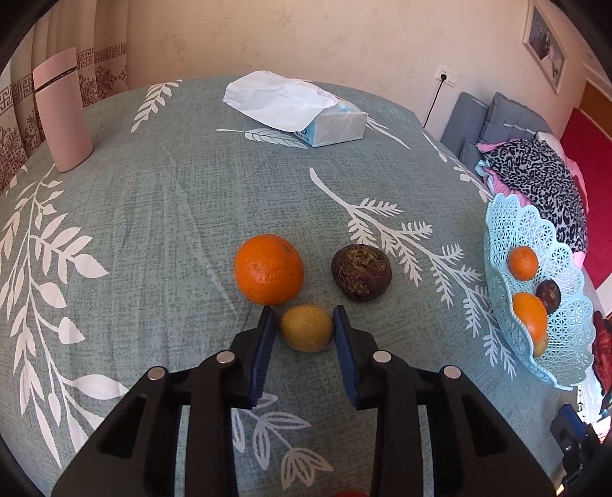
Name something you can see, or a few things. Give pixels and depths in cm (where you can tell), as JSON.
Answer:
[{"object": "pink tumbler", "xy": [63, 115]}, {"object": "dark purple fruit", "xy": [360, 272], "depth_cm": 13.2}, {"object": "small yellow-brown fruit", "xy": [306, 332], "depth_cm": 10.7}, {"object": "tissue pack", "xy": [298, 109], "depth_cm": 20.8}]

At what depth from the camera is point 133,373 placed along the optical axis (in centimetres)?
8.9

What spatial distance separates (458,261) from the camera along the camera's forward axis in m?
0.18

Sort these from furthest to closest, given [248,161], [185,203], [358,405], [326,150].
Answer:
[326,150] > [248,161] > [185,203] > [358,405]

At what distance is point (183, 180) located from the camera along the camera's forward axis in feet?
0.58

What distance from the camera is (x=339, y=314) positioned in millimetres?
110

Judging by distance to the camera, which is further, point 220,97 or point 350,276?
point 220,97

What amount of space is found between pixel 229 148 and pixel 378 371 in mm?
229

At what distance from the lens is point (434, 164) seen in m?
0.29

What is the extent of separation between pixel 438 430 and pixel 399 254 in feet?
0.46

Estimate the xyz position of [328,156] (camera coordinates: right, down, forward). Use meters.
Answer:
(0.026, -0.101, 0.233)

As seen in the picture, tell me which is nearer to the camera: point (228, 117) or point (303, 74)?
point (228, 117)

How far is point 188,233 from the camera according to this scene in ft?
0.49

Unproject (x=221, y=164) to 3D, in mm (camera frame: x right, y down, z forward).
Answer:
(-75, -81, 197)

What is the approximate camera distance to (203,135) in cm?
22.6

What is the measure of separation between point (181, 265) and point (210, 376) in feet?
0.29

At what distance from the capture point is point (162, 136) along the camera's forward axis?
8.67 inches

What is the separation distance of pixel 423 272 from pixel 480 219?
6.19 inches
